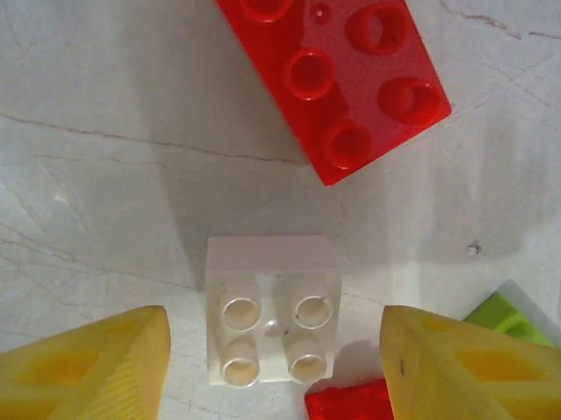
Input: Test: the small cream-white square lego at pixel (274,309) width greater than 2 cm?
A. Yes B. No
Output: A
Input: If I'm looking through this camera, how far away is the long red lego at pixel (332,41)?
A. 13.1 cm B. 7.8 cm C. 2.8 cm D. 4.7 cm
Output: B
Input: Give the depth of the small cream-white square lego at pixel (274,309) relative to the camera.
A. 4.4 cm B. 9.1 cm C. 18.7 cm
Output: B
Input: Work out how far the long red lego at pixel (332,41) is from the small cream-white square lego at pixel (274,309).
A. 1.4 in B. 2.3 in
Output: B
